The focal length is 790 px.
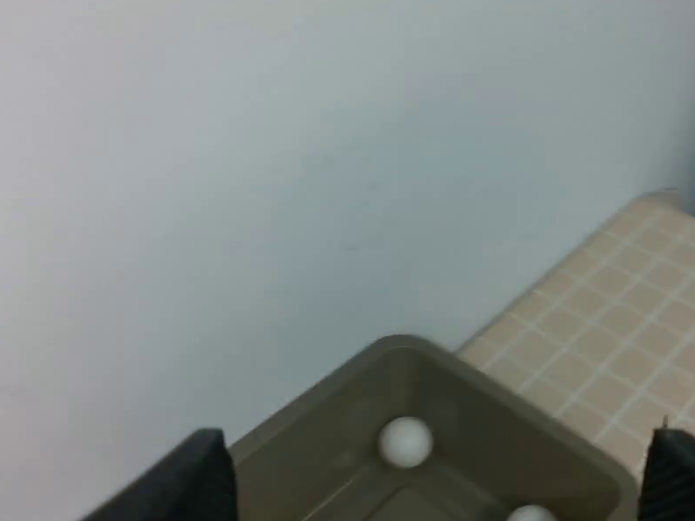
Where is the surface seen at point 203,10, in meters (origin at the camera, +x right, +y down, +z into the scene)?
(-0.061, -0.107, 0.352)

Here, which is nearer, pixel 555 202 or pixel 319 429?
pixel 319 429

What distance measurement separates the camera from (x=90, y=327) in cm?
39.8

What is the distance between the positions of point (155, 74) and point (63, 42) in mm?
45

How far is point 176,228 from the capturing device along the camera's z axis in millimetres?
406

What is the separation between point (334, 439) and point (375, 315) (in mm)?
97

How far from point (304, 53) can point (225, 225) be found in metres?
0.099

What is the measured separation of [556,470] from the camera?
0.548 meters

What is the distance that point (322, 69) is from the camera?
426 millimetres

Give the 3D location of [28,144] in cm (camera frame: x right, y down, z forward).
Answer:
(-12.3, -4.5, 32.5)

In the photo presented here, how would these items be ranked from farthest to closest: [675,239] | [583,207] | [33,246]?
[675,239] > [583,207] > [33,246]

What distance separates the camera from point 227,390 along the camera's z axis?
50.6cm

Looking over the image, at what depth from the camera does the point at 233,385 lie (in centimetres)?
50.8

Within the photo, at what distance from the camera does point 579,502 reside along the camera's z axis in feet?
1.775

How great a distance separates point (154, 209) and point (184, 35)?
0.275ft

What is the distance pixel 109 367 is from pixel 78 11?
0.186 m

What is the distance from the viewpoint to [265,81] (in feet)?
1.312

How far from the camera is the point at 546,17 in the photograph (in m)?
0.571

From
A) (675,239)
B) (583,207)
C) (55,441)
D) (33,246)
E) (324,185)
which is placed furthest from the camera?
(675,239)

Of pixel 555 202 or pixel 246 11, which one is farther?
pixel 555 202

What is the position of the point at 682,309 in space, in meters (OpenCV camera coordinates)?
(0.339, 0.049, 0.778)

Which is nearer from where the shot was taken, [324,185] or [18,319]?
[18,319]

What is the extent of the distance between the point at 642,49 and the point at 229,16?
496mm
